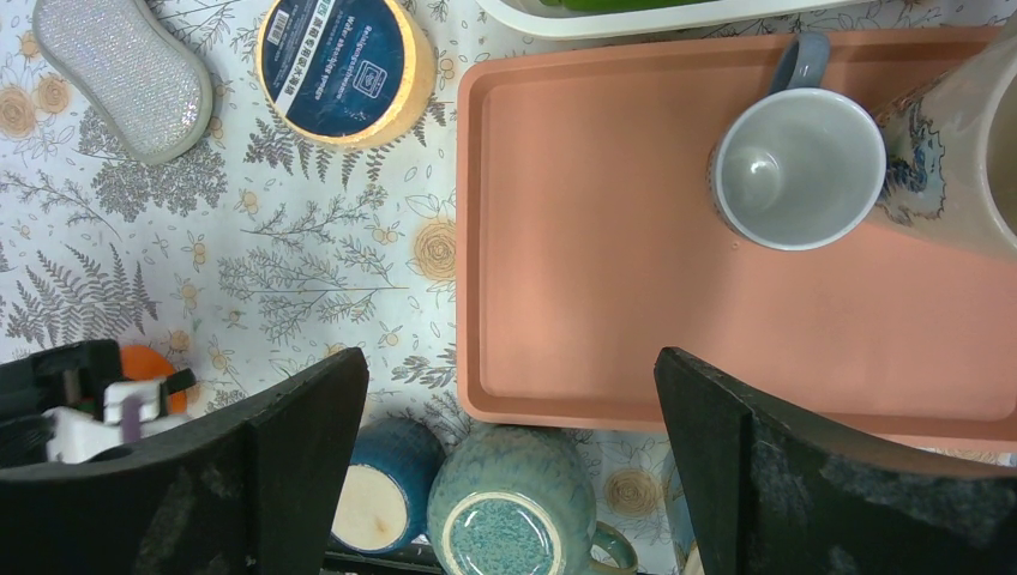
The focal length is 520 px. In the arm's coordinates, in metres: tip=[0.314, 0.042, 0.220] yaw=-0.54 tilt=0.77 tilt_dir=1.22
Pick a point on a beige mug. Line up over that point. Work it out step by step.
Beige mug: pixel (948, 125)
Spot straight below the gripper: (569, 285)
Gap right in the image ≈ 0.146 m
Gap up in the image ≈ 0.073 m
Image right, in the arm's axes = (cos(yaw), sin(yaw)) = (cos(-0.54), sin(-0.54)) = (0.858, -0.514)
Image up, in the arm's axes = (-sin(yaw), cos(yaw)) = (0.514, 0.858)
Move = gap right × image right + gap up × image up = 0.146 × (0.858, -0.514) + 0.073 × (0.514, 0.858) = (0.163, -0.012) m
Goal = tip + move = (0.314, 0.042) + (0.163, -0.012) = (0.477, 0.030) m
Length of the move = √(0.163² + (-0.012)²) = 0.163 m
Lined up already (within 0.02 m)? 0.163 ≥ 0.02, so no
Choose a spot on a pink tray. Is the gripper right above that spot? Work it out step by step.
Pink tray: pixel (862, 326)
Spot straight below the gripper: (569, 285)
Gap right in the image ≈ 0.177 m
Gap up in the image ≈ -0.023 m
Image right, in the arm's axes = (cos(yaw), sin(yaw)) = (cos(-0.54), sin(-0.54)) = (0.858, -0.514)
Image up, in the arm's axes = (-sin(yaw), cos(yaw)) = (0.514, 0.858)
Move = gap right × image right + gap up × image up = 0.177 × (0.858, -0.514) + (-0.023) × (0.514, 0.858) = (0.140, -0.111) m
Goal = tip + move = (0.314, 0.042) + (0.140, -0.111) = (0.454, -0.069) m
Length of the move = √(0.140² + (-0.111)²) = 0.179 m
Lined up (within 0.02 m)? 0.179 ≥ 0.02, so no
